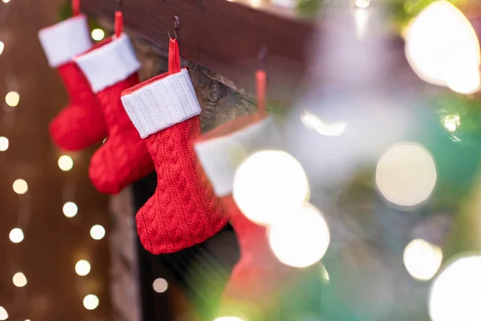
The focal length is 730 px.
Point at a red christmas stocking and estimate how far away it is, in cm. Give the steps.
Location: (173, 161)
Opposite edges: (171, 39), (183, 248)
Span in the image = √((183 - 171)² + (248 - 39)²) = 209 px
True span ≈ 23.1 cm
Depth = focal length · true span / span in the image = 730 · 23.1 / 209 = 80.7 cm
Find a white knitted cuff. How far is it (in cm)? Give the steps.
Location: (234, 152)
Opposite edges: (205, 173), (274, 123)
Span in the image = √((274 - 205)² + (173 - 123)²) = 85 px
True span ≈ 8.3 cm
Depth = focal length · true span / span in the image = 730 · 8.3 / 85 = 71.3 cm
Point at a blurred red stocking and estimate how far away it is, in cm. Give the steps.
Location: (250, 237)
Opposite edges: (257, 73), (257, 318)
Span in the image = 318 - 73 = 245 px
True span ≈ 24.0 cm
Depth = focal length · true span / span in the image = 730 · 24.0 / 245 = 71.5 cm
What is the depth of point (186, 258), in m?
1.00
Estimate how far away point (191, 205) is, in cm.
80.6
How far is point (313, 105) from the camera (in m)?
0.69
